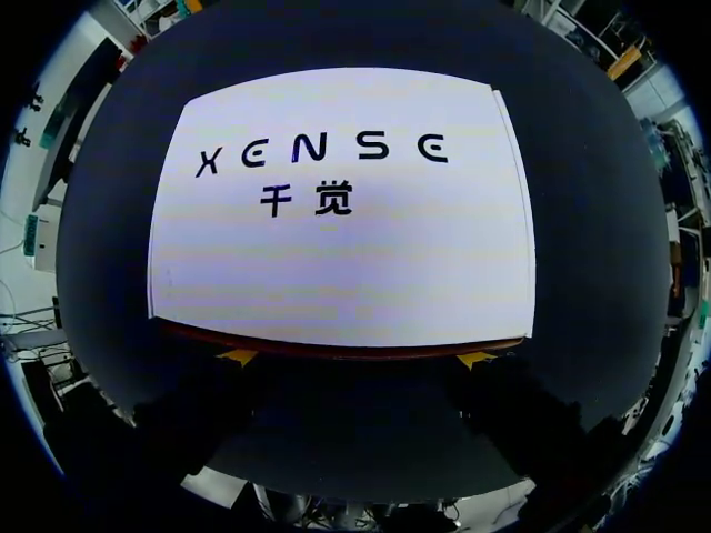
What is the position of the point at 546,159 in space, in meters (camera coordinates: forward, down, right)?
(0.129, -0.081, 0.151)

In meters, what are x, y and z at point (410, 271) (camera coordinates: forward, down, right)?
(0.086, 0.004, 0.020)

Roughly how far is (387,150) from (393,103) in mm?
30

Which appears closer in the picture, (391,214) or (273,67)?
(391,214)

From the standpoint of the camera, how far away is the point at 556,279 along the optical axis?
0.404ft

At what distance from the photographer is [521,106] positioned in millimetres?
133

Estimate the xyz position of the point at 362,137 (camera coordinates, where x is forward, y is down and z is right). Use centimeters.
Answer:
(9.3, -5.4, 0.2)

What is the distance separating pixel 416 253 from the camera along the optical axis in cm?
8.6

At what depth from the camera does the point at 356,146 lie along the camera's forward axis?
92 millimetres

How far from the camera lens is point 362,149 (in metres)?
0.092

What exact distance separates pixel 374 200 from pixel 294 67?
0.159 metres

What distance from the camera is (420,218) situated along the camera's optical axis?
8.8 cm

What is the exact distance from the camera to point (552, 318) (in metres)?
0.121

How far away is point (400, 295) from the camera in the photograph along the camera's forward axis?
8.4 centimetres

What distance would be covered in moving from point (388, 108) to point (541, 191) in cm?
12.7

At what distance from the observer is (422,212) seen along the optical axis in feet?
0.289

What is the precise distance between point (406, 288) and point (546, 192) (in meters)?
0.143

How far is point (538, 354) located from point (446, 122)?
160 millimetres

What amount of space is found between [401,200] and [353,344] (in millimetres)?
58
